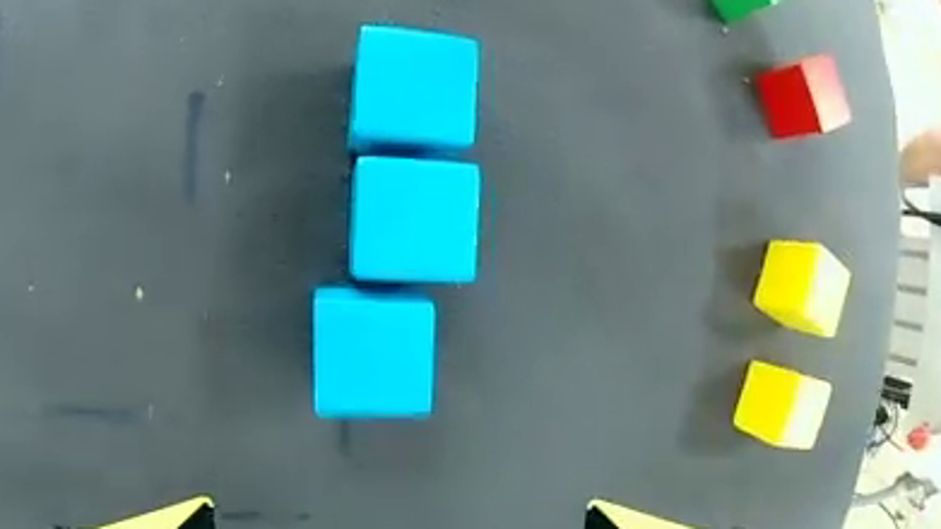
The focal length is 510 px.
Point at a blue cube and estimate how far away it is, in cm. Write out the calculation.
Position in the image: (371, 337)
Edge pixels: (375, 294), (375, 417)
Size in pixels = 417 − 294 = 123 px
Physical size ≈ 3.1 cm
Depth = focal length × physical size ÷ size in pixels = 510 × 3.1 ÷ 123 = 12.9 cm
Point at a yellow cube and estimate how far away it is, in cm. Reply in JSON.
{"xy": [800, 289], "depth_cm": 15.2}
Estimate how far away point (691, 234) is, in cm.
16.7
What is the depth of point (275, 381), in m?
0.153
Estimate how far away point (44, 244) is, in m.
0.134
